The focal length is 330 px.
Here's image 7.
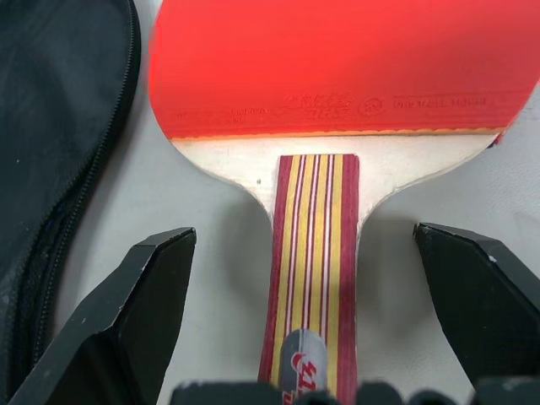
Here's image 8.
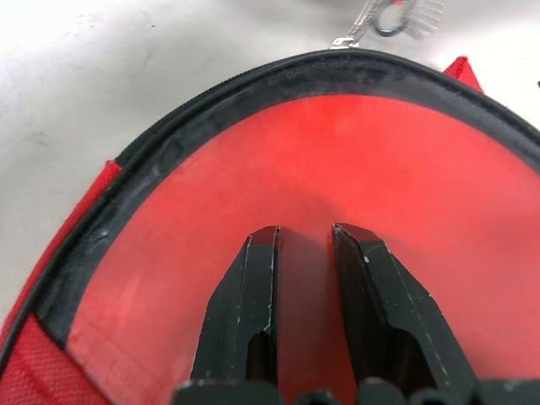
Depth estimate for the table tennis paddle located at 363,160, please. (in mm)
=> 118 millimetres.
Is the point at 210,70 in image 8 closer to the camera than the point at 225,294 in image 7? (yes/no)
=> No.
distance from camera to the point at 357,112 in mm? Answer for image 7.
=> 107 millimetres.
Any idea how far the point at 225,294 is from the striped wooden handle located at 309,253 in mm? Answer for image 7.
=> 33 millimetres.
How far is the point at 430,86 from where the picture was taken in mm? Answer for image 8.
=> 129 millimetres.
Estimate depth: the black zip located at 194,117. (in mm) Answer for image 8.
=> 108 millimetres.
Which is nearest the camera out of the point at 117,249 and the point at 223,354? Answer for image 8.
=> The point at 223,354.
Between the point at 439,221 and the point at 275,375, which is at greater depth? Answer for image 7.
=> The point at 439,221.
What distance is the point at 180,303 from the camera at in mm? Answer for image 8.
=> 92 millimetres.
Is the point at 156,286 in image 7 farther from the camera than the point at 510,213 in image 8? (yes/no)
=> No.
